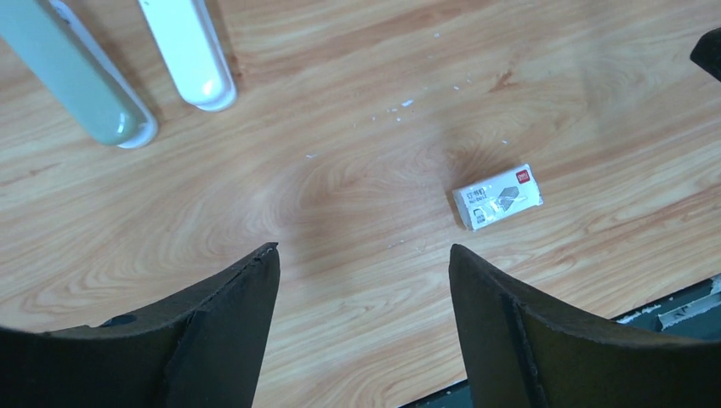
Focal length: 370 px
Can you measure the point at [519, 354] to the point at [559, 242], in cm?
It comes to 23.0 centimetres.
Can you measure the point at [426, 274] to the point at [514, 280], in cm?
It comes to 16.8 centimetres.
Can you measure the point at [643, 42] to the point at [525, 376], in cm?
It comes to 31.6 centimetres.
